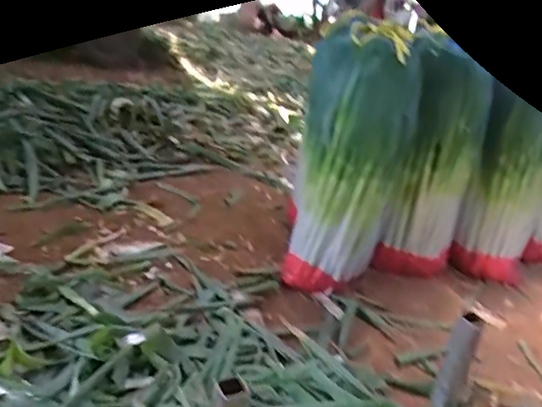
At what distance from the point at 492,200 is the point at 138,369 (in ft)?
4.112

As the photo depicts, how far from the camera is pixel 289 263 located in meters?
1.519

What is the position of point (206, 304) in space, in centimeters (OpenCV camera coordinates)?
(-16.7, 26.1, 136.9)

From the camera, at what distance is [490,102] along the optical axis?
1585 mm

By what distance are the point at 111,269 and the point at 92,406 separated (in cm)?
51.1

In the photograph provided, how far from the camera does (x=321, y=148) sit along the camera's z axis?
1.456 meters

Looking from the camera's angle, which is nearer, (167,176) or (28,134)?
(28,134)

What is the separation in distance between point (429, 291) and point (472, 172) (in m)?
0.427

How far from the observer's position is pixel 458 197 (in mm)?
1691

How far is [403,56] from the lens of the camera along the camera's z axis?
135.2cm

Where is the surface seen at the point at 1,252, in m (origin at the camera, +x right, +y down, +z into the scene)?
(-0.681, 0.123, 1.340)

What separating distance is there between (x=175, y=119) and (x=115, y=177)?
0.883m

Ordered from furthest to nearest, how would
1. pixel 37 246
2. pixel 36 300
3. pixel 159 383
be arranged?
1. pixel 37 246
2. pixel 36 300
3. pixel 159 383

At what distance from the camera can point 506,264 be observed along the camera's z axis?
70.72 inches

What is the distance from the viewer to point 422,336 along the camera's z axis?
55.95 inches

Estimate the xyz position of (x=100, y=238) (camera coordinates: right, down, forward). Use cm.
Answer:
(-50.4, 10.5, 157.0)

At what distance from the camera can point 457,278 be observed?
6.098ft

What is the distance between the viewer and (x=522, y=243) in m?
1.770

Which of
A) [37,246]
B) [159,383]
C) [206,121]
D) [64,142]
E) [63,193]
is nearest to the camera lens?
[159,383]

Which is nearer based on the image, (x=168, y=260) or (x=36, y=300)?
(x=36, y=300)

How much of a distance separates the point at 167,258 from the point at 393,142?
70.2cm

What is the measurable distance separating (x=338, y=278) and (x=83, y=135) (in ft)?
3.496

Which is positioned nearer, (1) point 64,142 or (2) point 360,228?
(2) point 360,228
